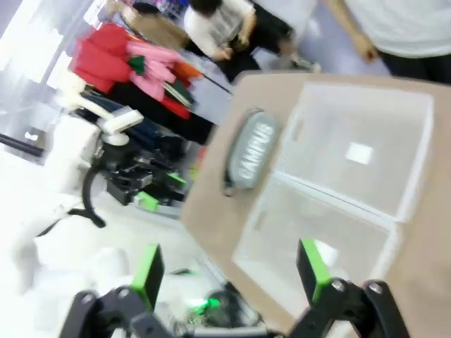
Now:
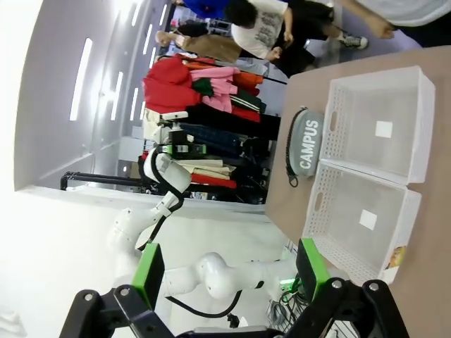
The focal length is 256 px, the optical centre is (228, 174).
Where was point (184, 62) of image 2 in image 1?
[128, 34]
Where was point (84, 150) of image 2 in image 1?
[1, 106]
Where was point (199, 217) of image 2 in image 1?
[101, 207]
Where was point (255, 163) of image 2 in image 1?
[168, 161]
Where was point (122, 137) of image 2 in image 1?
[40, 103]
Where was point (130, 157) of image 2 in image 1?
[41, 126]
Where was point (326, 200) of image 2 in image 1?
[271, 220]
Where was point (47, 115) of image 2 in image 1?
out of view
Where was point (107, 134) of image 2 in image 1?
[27, 96]
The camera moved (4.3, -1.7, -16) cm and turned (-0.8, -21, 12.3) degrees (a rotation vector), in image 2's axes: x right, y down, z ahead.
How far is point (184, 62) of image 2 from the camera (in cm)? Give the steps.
Match in image 1: (128, 34)
Lens distortion: too large to triangulate
Depth ≈ 185.8 cm
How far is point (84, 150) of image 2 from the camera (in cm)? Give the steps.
Match in image 1: (1, 106)
Lens distortion: too large to triangulate
Depth ≈ 336.7 cm
